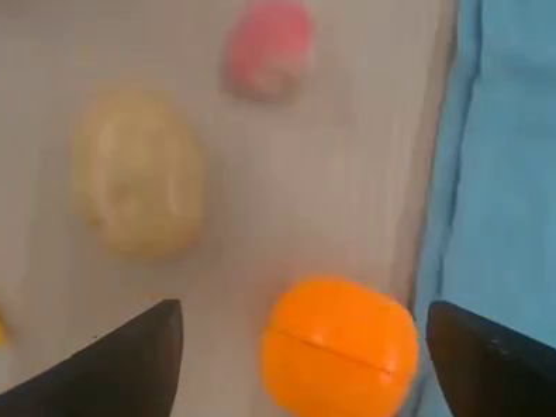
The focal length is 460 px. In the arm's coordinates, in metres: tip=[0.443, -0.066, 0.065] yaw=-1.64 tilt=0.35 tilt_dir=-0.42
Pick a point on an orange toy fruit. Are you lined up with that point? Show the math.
Orange toy fruit: at (341, 335)
Spot straight below the gripper: (256, 290)
Error right in the image ≈ 0.020 m
Error up in the image ≈ -0.009 m
Image right, in the arm's axes = (cos(yaw), sin(yaw)) = (cos(-1.64), sin(-1.64)) = (-0.069, -0.998)
Image up, in the arm's axes = (-sin(yaw), cos(yaw)) = (0.998, -0.069)
Move = error right × image right + error up × image up = 0.020 × (-0.069, -0.998) + (-0.009) × (0.998, -0.069) = (-0.010, -0.019) m
Goal = tip + move = (0.443, -0.066) + (-0.010, -0.019) = (0.433, -0.085) m
Length of the move = √((-0.010)² + (-0.019)²) = 0.021 m
Lined up (within 0.02 m)? 0.021 ≥ 0.02, so no
